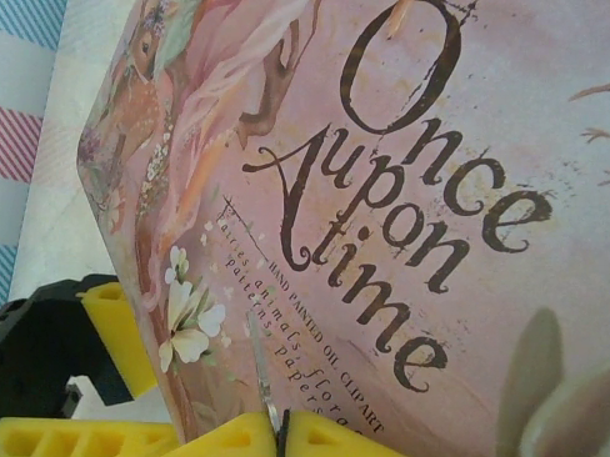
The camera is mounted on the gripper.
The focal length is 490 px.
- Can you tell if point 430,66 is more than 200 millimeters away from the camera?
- no
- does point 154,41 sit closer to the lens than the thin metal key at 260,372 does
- no
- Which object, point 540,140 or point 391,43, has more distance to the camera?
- point 391,43
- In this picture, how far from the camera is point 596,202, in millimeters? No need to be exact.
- ~69 millimeters
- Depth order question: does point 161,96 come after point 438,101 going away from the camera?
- yes
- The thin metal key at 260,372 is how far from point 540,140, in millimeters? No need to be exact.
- ~74 millimeters
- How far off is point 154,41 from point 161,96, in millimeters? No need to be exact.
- ~25 millimeters
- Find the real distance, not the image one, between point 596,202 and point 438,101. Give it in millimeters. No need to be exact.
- ~32 millimeters
